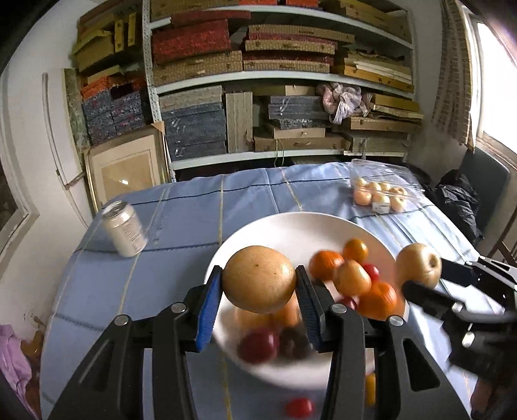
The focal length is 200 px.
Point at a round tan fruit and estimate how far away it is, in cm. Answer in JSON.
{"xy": [258, 279], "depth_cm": 10.4}
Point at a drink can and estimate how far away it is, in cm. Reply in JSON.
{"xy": [124, 228], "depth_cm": 26.8}
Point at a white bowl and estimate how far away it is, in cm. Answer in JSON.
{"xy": [284, 236], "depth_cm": 30.8}
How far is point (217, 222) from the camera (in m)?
0.369
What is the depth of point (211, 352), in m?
0.185
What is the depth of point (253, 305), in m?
0.104
